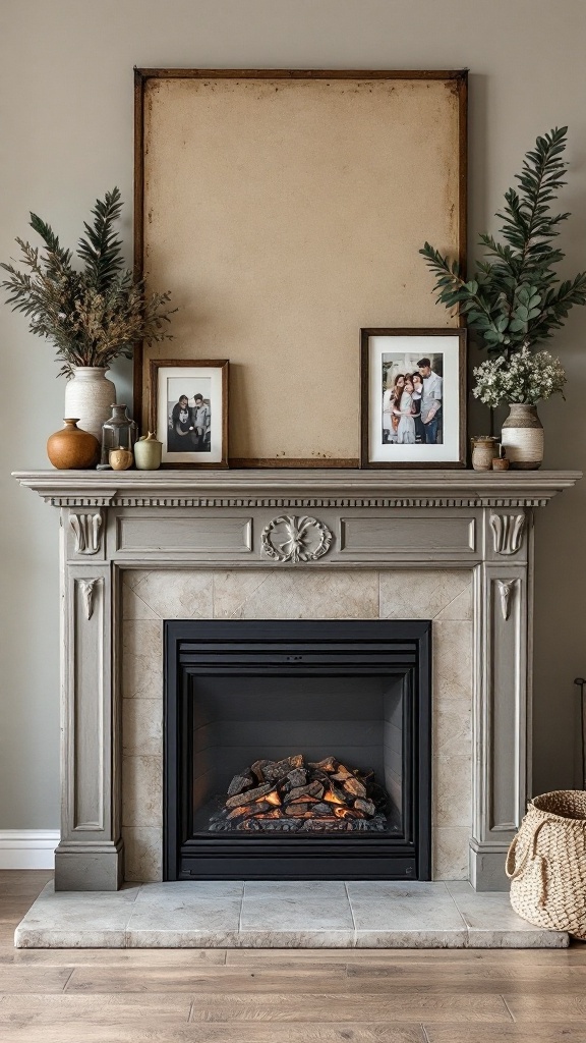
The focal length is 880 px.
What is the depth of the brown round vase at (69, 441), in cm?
274.2
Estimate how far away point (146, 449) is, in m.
2.789
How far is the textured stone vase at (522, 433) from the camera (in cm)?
283.0
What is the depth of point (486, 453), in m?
2.814
